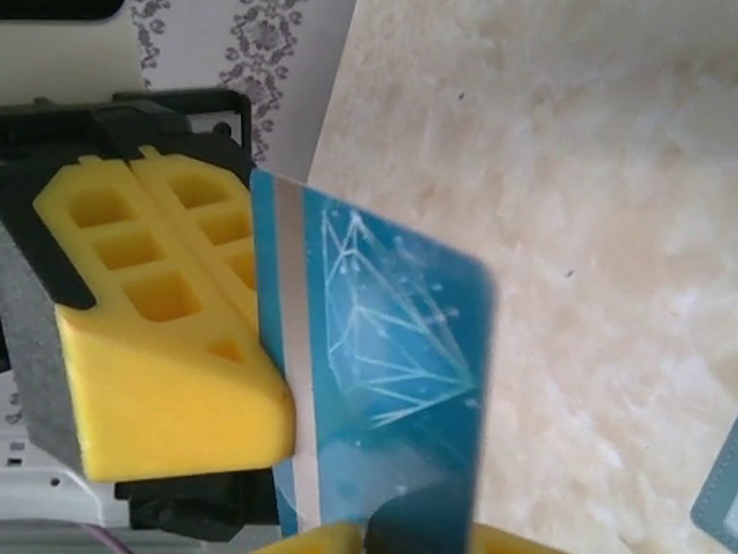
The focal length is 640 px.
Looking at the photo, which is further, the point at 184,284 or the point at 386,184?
the point at 386,184

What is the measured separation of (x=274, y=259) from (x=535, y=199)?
0.888ft

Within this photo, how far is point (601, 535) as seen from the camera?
256mm

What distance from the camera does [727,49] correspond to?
251 millimetres

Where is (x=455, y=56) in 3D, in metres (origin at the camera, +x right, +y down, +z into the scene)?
(0.062, -0.156, 0.459)

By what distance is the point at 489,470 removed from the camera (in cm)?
32.9

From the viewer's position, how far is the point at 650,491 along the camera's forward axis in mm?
240

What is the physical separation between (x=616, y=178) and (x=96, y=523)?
0.38 m

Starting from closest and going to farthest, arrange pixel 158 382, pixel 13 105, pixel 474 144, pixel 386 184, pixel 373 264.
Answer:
pixel 373 264
pixel 158 382
pixel 13 105
pixel 474 144
pixel 386 184

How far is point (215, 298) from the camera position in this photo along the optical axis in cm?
11.1

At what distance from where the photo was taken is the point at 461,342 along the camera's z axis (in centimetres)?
6.0

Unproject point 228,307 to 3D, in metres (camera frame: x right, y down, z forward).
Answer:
(-0.024, 0.005, 0.111)

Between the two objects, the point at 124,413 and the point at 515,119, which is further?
the point at 515,119

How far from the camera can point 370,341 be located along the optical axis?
78 millimetres

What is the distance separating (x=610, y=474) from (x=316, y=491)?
0.20 metres

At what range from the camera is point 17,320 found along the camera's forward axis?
0.12m

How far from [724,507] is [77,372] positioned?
0.20m

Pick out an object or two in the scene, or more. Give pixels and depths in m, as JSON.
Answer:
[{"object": "card", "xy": [386, 336], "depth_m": 0.073}]
